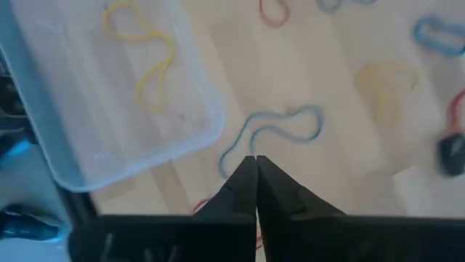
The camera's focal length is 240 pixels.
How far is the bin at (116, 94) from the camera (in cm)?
23.6
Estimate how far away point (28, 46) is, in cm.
24.7
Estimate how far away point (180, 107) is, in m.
0.26
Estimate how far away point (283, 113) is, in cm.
27.1
